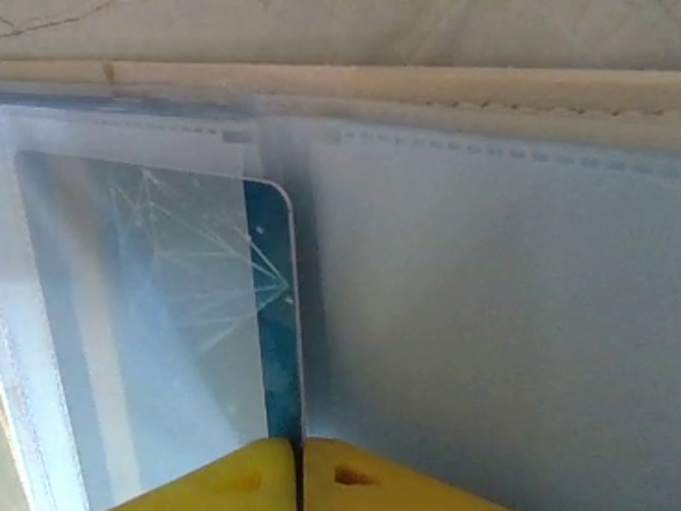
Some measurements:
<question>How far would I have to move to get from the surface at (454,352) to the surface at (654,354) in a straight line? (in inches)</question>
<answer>~0.9 in.</answer>
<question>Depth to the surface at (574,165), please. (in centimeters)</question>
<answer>~7.1 cm.</answer>
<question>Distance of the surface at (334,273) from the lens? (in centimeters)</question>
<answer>~9.3 cm.</answer>
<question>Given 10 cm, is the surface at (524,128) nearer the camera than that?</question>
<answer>Yep.</answer>
